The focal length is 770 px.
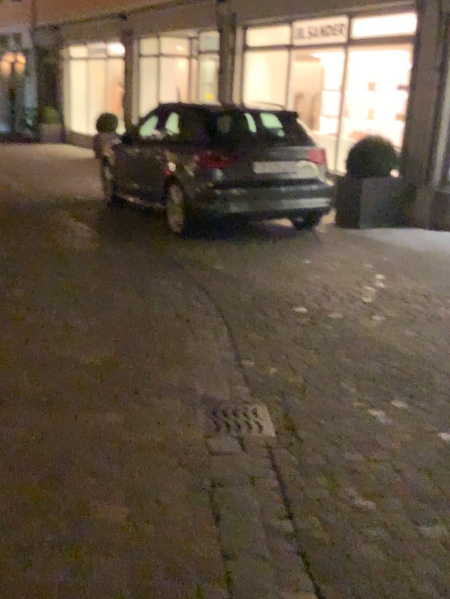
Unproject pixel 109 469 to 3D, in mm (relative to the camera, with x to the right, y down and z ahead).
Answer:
(-443, 656, 2938)

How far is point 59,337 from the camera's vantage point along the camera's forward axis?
4.51 m

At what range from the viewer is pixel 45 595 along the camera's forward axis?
2134 millimetres

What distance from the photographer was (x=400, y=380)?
13.4ft

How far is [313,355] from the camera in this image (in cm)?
448

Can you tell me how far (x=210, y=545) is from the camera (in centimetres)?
246

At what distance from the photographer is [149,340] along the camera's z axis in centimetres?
458

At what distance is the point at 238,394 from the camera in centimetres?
385

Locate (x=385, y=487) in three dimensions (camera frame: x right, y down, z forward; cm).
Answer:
(61, 72, 289)

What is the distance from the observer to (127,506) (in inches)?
105

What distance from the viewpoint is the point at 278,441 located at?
332 cm

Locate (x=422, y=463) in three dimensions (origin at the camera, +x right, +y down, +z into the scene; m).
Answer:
(0.81, 0.67, 3.11)
